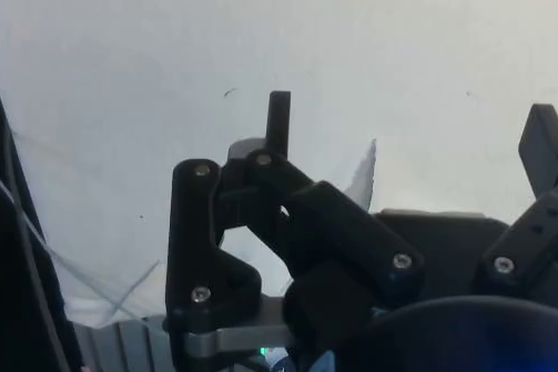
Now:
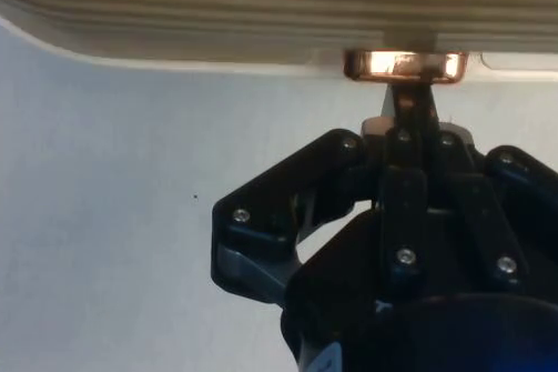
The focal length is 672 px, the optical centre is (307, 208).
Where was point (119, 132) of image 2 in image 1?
out of view
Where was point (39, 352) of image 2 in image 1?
[70, 21]
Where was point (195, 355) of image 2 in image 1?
[197, 12]
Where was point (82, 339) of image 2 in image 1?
[101, 5]
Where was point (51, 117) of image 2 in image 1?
out of view
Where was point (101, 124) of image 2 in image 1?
out of view
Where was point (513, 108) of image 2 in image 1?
out of view
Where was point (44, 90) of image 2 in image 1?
out of view
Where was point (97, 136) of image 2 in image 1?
out of view
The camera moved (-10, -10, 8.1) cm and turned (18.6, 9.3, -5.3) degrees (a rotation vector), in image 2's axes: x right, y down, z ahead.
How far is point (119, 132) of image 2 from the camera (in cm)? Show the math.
In image 1: out of view, so can't triangulate
Depth by eye ≈ 42.8 cm
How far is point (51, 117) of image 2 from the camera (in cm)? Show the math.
In image 1: out of view, so can't triangulate
Depth by eye ≈ 42.3 cm
